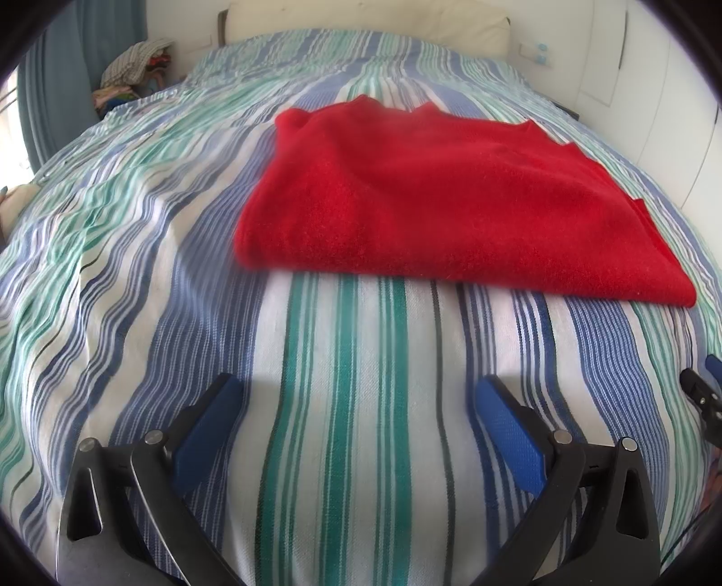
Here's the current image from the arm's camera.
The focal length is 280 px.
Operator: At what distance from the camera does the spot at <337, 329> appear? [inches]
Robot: 4.0
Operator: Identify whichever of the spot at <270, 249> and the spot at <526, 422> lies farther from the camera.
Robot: spot at <270, 249>
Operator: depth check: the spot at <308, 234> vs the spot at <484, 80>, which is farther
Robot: spot at <484, 80>
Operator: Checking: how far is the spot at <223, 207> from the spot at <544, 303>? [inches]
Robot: 7.1
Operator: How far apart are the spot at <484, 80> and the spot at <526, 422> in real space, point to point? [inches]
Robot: 45.8
